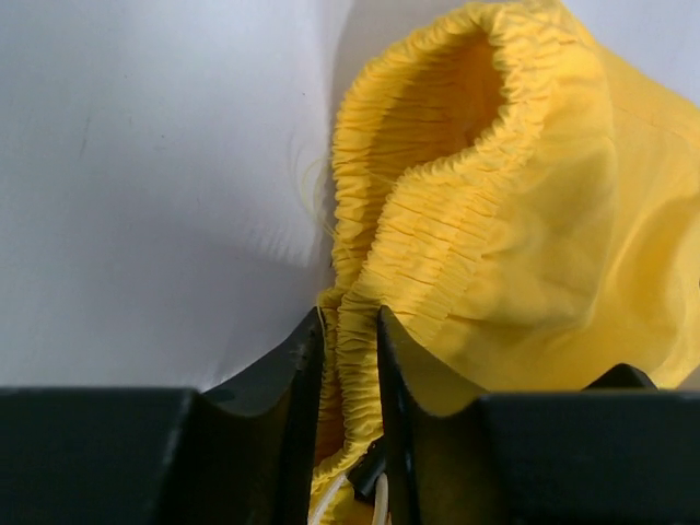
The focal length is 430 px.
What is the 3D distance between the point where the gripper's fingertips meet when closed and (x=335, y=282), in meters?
0.013

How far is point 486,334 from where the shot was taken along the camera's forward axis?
0.575ft

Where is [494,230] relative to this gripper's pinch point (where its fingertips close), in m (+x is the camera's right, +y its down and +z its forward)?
(0.055, -0.031, 0.013)

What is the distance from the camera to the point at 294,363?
0.096 m

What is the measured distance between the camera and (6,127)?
0.093 meters

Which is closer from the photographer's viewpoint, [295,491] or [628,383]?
[295,491]

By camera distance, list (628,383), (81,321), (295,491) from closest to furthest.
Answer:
(295,491) < (81,321) < (628,383)

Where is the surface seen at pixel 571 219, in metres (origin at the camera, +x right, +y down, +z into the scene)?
(0.093, -0.020, 0.181)

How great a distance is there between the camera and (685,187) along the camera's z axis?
0.741 feet

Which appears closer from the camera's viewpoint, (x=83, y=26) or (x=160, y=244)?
(x=83, y=26)

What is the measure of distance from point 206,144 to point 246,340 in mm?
61

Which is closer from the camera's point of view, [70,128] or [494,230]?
[70,128]

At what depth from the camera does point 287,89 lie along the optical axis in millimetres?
125

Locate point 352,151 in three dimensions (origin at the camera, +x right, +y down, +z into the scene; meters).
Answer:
(0.000, -0.036, 0.136)

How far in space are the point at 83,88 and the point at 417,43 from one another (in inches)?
3.39

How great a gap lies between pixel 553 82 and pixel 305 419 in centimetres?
12.8

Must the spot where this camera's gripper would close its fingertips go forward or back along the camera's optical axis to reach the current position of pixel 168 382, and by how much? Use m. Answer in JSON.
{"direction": "back", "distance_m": 0.023}

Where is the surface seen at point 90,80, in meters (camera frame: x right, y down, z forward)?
(-0.062, -0.043, 0.099)

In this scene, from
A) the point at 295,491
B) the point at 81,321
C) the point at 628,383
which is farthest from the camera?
the point at 628,383

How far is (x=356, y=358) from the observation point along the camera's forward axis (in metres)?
0.141

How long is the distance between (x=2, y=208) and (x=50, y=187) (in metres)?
0.010

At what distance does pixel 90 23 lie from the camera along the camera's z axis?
0.097m

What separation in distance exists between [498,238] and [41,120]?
0.477ft

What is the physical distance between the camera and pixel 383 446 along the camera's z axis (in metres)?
0.153

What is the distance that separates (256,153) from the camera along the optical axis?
0.410 feet

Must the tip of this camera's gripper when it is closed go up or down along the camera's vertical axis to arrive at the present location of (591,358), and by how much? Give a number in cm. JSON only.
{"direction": "down", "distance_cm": 2.7}

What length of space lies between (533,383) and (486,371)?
0.030 meters
